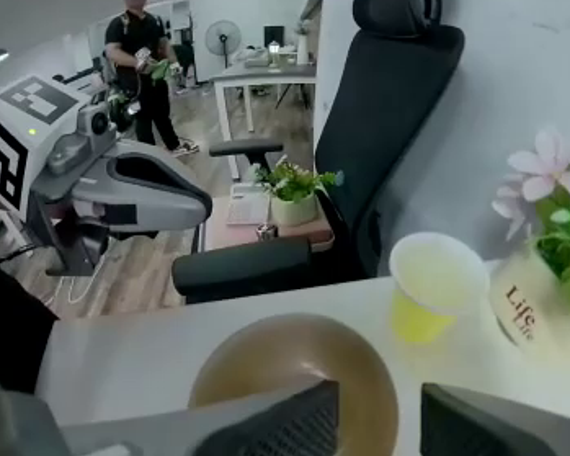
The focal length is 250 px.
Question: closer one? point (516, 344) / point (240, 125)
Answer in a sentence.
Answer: In this photo, of point (516, 344) and point (240, 125), the one closer to the camera is point (516, 344).

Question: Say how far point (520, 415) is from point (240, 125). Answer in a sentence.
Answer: Point (520, 415) and point (240, 125) are 11.6 ft apart.

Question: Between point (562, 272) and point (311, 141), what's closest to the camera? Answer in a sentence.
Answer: In the comparison between point (562, 272) and point (311, 141), the closer to the camera is point (562, 272).

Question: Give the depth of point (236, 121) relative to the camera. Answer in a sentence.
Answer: The distance between the lens and point (236, 121) is 11.0 ft.

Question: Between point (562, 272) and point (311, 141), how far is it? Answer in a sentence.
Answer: From point (311, 141) to point (562, 272) it is 8.9 ft.

